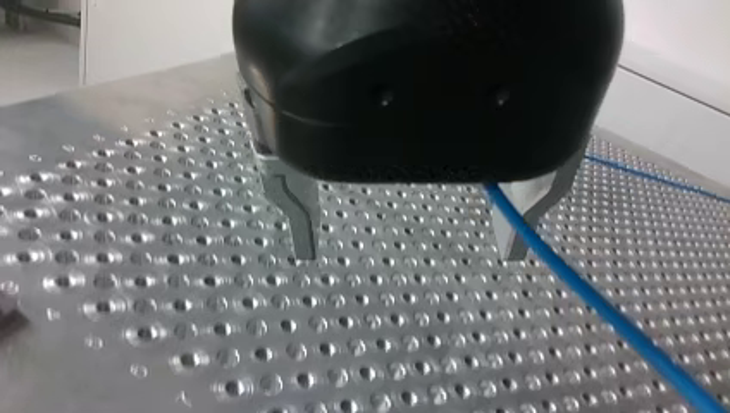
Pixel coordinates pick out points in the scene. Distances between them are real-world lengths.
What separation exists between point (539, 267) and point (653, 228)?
0.20m

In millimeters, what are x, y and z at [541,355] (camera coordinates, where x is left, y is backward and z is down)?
(-89, -273, 69)

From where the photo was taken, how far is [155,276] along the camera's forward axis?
8.89 inches

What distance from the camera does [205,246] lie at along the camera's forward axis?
25.1 cm

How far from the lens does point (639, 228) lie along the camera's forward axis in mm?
465

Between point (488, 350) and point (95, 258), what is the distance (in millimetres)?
186

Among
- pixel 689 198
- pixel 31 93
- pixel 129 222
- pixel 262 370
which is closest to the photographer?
pixel 262 370

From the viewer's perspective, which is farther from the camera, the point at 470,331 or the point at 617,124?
the point at 617,124

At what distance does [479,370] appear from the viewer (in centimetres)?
24.8

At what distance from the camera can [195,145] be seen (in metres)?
0.32

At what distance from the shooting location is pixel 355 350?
232 millimetres

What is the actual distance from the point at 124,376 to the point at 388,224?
0.587 feet

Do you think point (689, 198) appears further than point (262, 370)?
Yes

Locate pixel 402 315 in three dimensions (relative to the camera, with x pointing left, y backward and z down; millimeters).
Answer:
(-15, -260, 46)

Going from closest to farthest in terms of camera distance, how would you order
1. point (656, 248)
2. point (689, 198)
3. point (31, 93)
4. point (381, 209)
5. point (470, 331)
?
point (470, 331), point (381, 209), point (656, 248), point (689, 198), point (31, 93)

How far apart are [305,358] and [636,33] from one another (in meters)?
1.33

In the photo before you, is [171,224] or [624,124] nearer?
[171,224]

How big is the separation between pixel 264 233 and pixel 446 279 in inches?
4.18

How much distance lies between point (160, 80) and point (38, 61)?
1.64 meters

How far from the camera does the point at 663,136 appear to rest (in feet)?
3.58

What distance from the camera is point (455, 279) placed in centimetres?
30.1

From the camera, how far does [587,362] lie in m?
0.28

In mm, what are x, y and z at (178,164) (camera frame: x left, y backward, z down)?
(110, -299, -33)
